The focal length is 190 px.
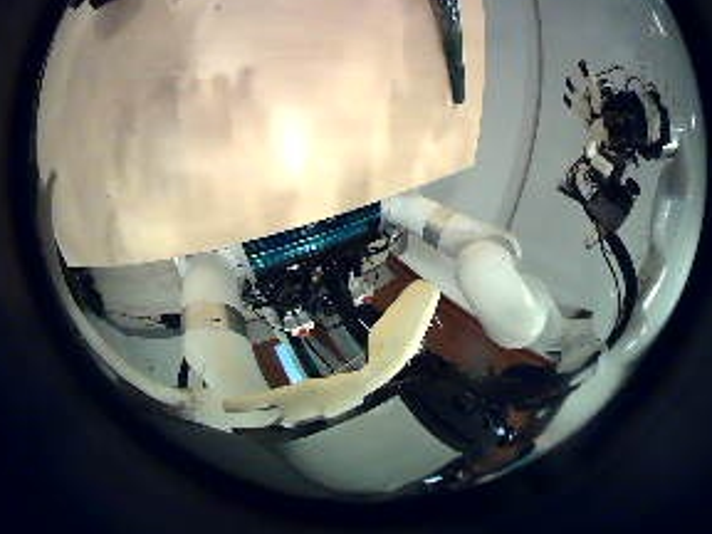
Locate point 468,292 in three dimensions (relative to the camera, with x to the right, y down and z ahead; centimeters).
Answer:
(17.7, 5.9, 30.1)

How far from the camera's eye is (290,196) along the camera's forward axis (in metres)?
0.273

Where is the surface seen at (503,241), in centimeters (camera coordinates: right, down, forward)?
(27.2, -1.7, 30.7)

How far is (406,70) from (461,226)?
1.101 ft

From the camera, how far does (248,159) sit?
0.662 feet

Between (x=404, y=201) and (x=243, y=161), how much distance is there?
0.359 meters

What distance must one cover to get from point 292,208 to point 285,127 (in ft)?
0.429

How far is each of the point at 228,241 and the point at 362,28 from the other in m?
0.399

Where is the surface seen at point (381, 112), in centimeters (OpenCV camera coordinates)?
(4.5, -25.5, 24.1)

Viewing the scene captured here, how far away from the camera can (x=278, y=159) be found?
0.725 feet

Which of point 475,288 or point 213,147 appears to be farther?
point 475,288

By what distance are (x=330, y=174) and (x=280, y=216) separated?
106 millimetres

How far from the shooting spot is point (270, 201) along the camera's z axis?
0.262 metres

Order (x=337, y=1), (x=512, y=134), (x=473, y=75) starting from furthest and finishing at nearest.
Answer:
(x=512, y=134) → (x=473, y=75) → (x=337, y=1)

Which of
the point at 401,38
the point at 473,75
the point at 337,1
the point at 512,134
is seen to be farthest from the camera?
the point at 512,134

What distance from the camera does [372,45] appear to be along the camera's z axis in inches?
5.59

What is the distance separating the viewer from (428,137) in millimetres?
341

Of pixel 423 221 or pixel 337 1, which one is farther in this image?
pixel 423 221

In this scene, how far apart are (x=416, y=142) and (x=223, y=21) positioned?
41.6cm

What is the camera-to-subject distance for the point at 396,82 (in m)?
0.209

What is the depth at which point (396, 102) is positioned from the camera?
0.240 meters

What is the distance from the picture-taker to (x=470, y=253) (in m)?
0.297
